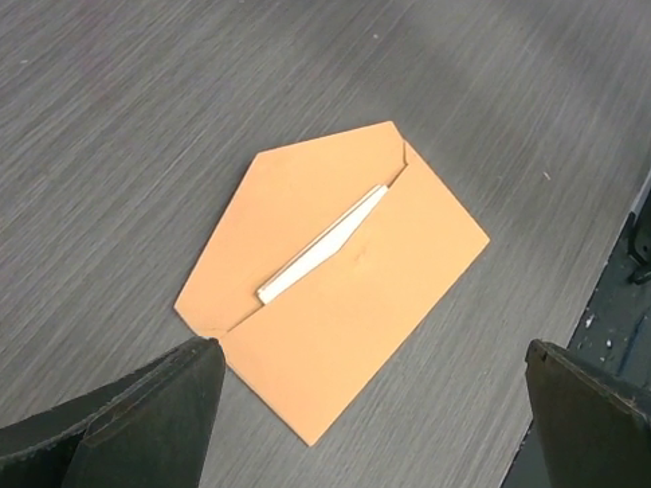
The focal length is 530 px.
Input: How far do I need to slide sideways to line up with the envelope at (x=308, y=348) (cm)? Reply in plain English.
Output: Relative to the jaws, the side-to-side position of the envelope at (x=308, y=348) is 5 cm left.
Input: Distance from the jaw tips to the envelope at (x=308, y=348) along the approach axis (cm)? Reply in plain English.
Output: The fingertips would come level with the envelope at (x=308, y=348) after a forward move of 12 cm.
